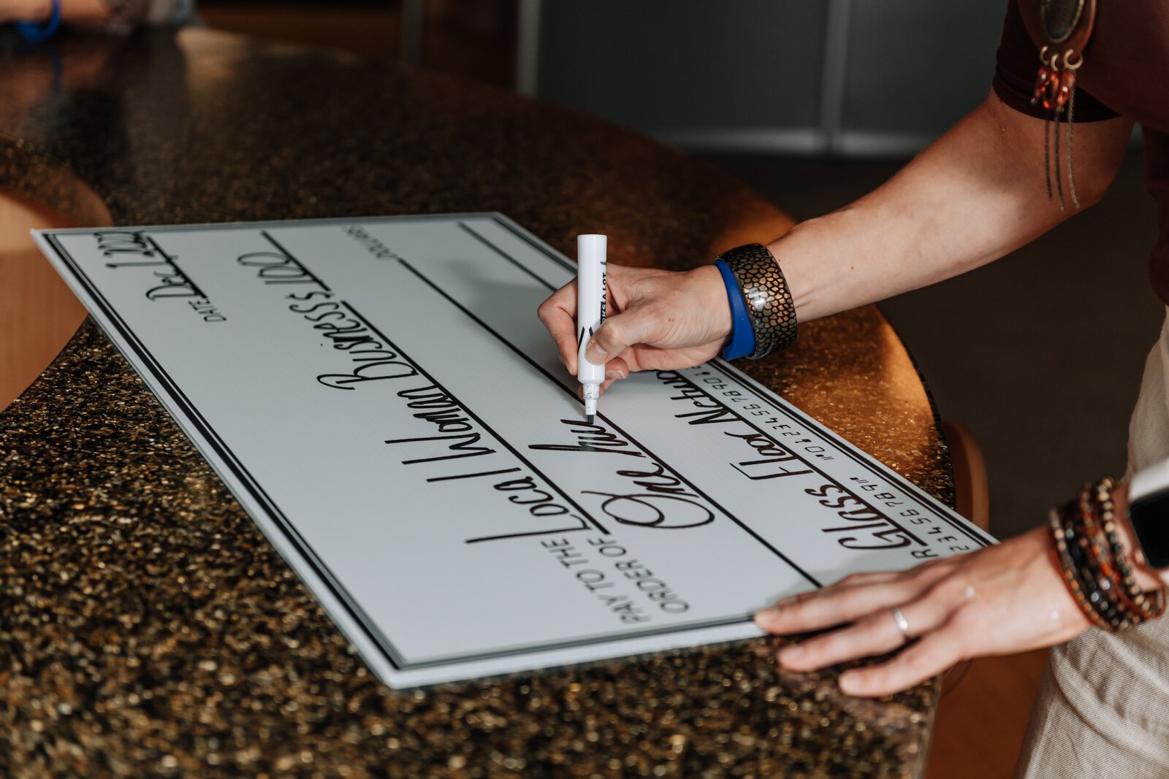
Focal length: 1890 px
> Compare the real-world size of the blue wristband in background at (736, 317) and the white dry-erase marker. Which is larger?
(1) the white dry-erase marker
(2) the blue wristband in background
(1) the white dry-erase marker
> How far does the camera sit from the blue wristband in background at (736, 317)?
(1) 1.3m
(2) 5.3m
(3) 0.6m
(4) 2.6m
(1) 1.3m
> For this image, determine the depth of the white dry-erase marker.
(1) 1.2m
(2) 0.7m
(1) 1.2m
